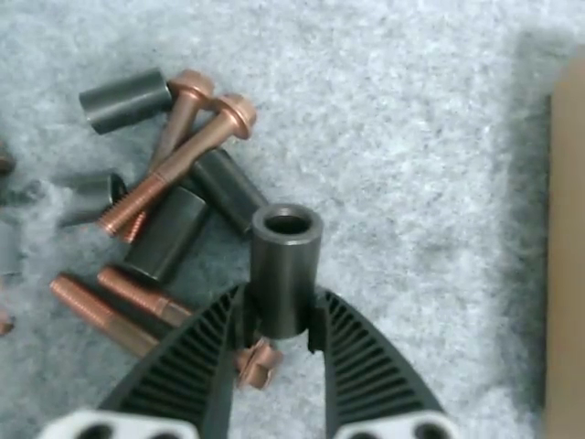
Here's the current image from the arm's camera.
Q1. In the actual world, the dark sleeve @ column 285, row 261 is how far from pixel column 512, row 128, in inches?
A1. Roughly 5 inches.

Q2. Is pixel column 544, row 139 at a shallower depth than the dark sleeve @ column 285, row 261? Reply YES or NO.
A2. NO.

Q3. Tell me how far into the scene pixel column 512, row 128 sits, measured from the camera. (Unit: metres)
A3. Roughly 0.18 metres.

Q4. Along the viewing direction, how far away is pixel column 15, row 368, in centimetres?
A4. Roughly 14 centimetres.

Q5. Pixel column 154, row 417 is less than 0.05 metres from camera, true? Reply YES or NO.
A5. NO.

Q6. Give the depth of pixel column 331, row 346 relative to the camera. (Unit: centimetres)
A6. Roughly 10 centimetres.

